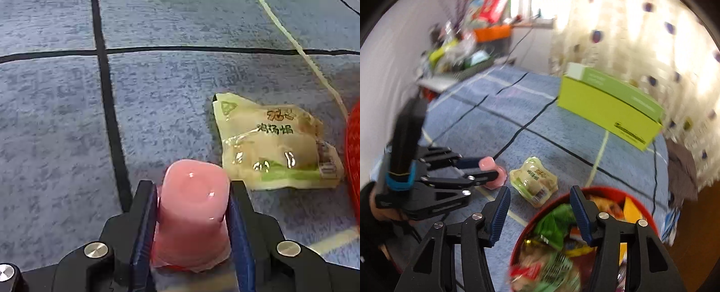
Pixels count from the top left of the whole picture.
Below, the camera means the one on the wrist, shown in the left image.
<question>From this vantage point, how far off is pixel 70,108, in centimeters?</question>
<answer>17.2 cm.</answer>
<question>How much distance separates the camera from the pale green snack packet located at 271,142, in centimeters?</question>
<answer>16.0 cm.</answer>
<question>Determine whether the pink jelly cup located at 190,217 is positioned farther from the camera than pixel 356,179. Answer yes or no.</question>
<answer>No.</answer>
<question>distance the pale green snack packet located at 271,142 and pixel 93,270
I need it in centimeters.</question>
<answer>11.6 cm.</answer>
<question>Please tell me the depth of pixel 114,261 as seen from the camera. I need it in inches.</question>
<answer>3.1 in.</answer>
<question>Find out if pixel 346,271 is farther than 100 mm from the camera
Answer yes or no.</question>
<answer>No.</answer>
